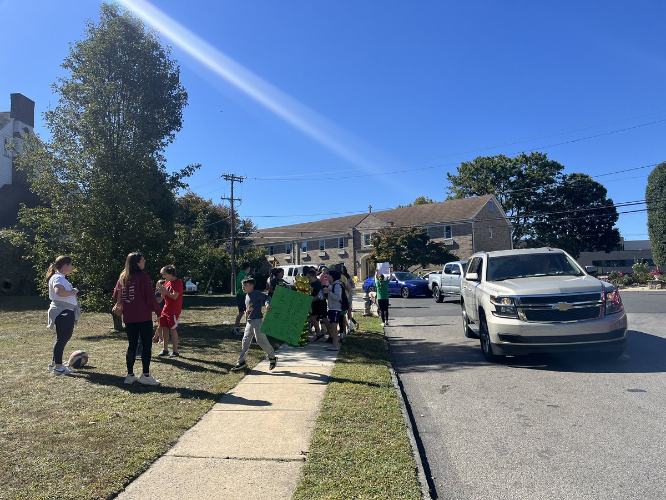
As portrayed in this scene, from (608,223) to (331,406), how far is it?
200 feet

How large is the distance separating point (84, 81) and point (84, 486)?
39.6ft

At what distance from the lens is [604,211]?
54.6 meters

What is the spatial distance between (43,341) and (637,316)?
1515 centimetres

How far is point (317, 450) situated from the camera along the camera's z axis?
4.08 m

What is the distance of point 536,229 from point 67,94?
53091mm

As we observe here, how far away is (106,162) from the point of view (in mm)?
12273

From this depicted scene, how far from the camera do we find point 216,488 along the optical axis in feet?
11.3

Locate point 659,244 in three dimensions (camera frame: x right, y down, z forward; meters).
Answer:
(27.65, -0.49, 39.94)

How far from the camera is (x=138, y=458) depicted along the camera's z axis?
3.92 metres

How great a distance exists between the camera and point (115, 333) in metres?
12.3

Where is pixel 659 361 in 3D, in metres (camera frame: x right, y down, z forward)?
(5.11, 1.74, 7.37)

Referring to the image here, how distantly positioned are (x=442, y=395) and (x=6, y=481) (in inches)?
182

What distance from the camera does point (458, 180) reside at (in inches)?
2336

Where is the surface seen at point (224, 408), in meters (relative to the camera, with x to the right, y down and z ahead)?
(-1.25, 1.82, 5.41)

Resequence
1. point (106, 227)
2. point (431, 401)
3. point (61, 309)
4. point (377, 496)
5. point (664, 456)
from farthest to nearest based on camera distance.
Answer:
point (106, 227), point (61, 309), point (431, 401), point (664, 456), point (377, 496)

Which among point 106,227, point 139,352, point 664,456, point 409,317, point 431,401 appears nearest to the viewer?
point 664,456

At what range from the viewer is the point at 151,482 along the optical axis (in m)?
3.53

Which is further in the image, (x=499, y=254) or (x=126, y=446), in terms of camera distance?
(x=499, y=254)

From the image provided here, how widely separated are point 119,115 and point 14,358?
7106 mm

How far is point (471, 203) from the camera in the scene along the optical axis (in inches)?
1781

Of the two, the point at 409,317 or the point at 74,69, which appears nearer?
the point at 74,69

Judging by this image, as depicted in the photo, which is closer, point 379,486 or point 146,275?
point 379,486
